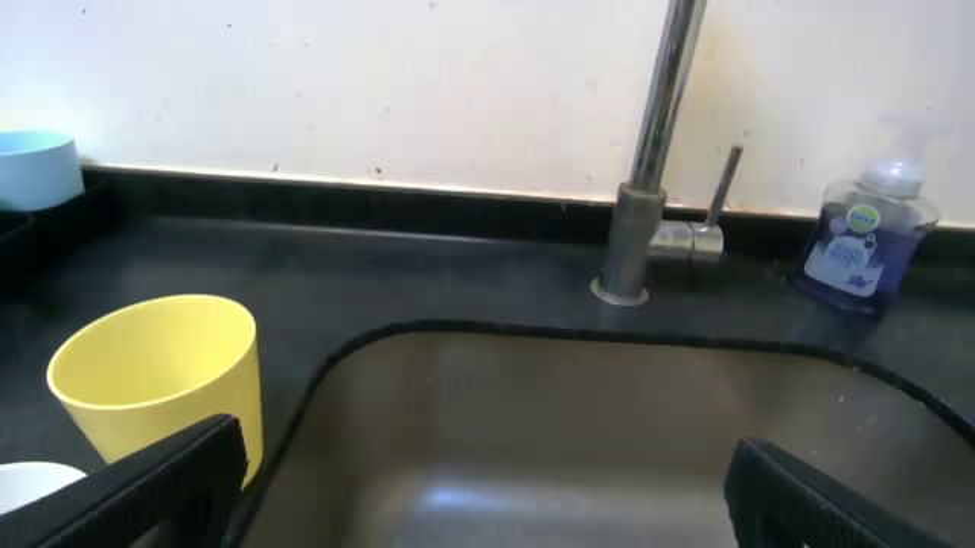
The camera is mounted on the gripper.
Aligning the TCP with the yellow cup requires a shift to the left.
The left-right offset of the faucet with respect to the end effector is twelve centimetres right.
